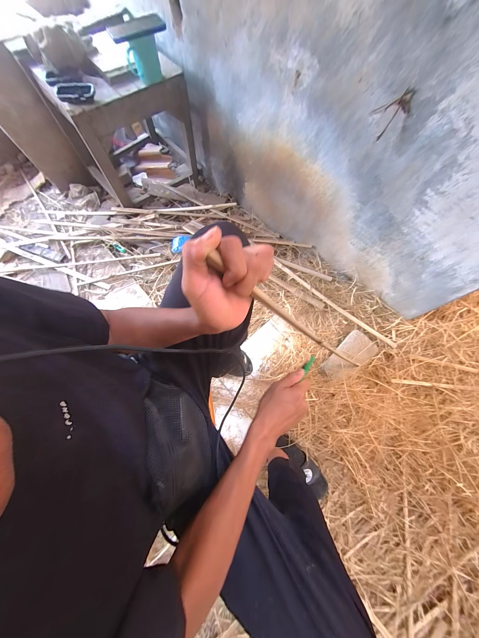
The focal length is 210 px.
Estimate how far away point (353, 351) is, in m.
0.731
